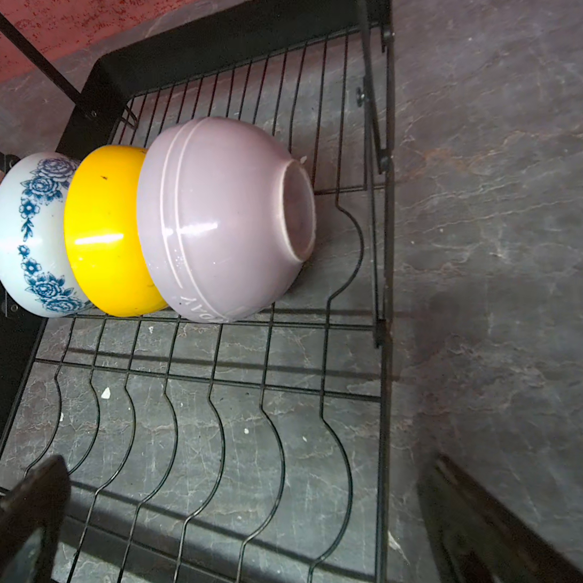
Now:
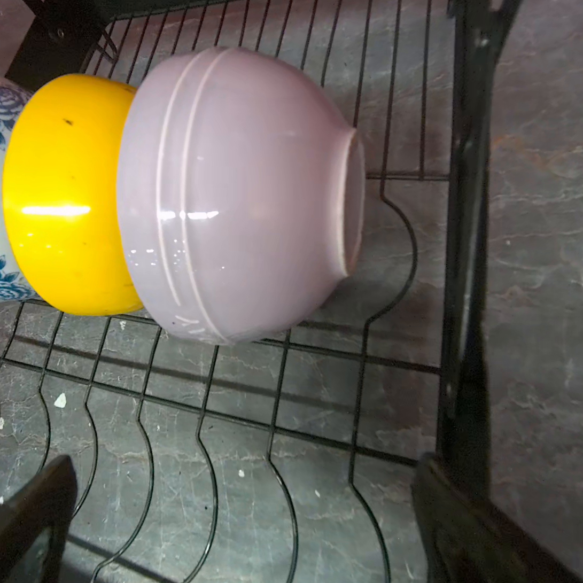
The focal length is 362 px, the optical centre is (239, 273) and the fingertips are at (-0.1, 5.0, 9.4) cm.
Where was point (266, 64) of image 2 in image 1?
[232, 125]
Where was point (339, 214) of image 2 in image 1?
[280, 217]
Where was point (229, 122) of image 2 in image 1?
[209, 165]
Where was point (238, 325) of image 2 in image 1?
[227, 303]
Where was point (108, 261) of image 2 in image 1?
[136, 269]
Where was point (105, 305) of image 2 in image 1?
[136, 303]
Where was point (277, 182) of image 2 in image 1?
[238, 201]
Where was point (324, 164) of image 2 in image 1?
[269, 185]
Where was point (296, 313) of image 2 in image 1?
[268, 291]
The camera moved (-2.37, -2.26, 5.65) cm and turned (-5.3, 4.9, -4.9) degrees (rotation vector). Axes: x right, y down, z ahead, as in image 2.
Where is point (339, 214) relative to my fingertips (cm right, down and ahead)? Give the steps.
Match in image 1: (280, 217)
Lens distortion: small
Without the rotation = (280, 217) rotated by (5.3, -4.9, 4.9) degrees = (255, 185)
Disparity in x = 255 - 339 = -84 px
Pixels from centre = 255 - 239 = 16 px
Depth = (focal length × move right - pixels from centre × move ahead) / disparity = (362 × (-2.37) - 16 × 5.65) / (-84) = (-857.94 - 90.4) / (-84) = -948.34 / (-84) = 11.3 cm
Right of the camera = (x - centre x) × depth / focal length = (339 - 239) × 11.3 / 362 = 3.1 cm
Down from the camera = (y - centre y) × depth / focal length = (214 - 273) × 11.3 / 362 = -1.8 cm
From the fingertips = (right, down, depth) - fingertips = (3.1, -1.8, 11.3) - (-0.1, 5.0, 9.4) = (3.2, -6.8, 1.9) cm
Is that point where the fingertips would close? no
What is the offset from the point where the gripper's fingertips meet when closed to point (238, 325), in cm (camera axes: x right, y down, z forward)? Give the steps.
Match in image 1: (227, 303)
Lens distortion: small
Without the rotation = (227, 303) rotated by (5.3, -4.9, 4.9) degrees = (195, 267)
Disparity in y = 267 - 325 = -58 px
Pixels from centre = 267 - 273 = -6 px
Depth = (focal length × move down - pixels from centre × move ahead) / disparity = (362 × (-2.26) - (-6) × 5.65) / (-58) = (-818.12 - (-33.9)) / (-58) = -784.22 / (-58) = 13.5 cm
Right of the camera = (x - centre x) × depth / focal length = (238 - 239) × 13.5 / 362 = 0.0 cm
Down from the camera = (y - centre y) × depth / focal length = (325 - 273) × 13.5 / 362 = 1.9 cm
From the fingertips = (right, down, depth) - fingertips = (0.0, 1.9, 13.5) - (-0.1, 5.0, 9.4) = (0.1, -3.1, 4.1) cm
Is that point where the fingertips would close? no
